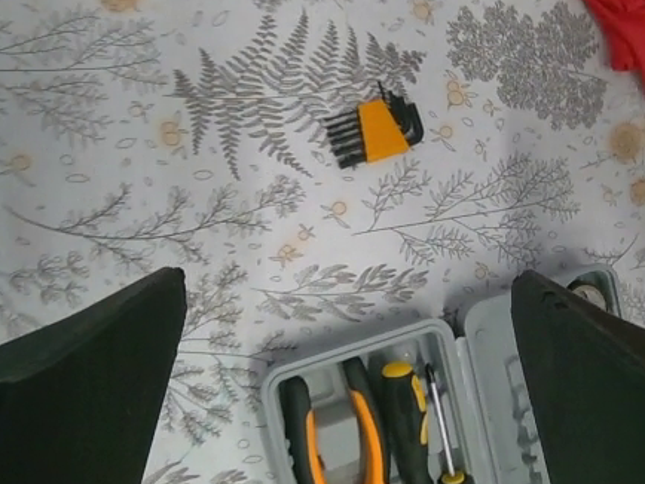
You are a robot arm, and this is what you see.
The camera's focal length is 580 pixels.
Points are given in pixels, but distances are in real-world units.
[request] distance from the spot at pixel (329, 434) to the spot at pixel (434, 201)? Tell me briefly.
[reply] Just about 16 centimetres.
[request] Give me the range from the camera to the spot at pixel (434, 201). Tell me briefly.
[reply] 37 centimetres, roughly.
[request] Along the viewing direction, how far away is the spot at pixel (259, 360)? Answer in a sentence.
[reply] It's roughly 35 centimetres from the lens.
[request] Which is farther away in this picture, the spot at pixel (49, 463) or the spot at pixel (329, 434)? Answer in a sentence.
[reply] The spot at pixel (329, 434) sits farther back.
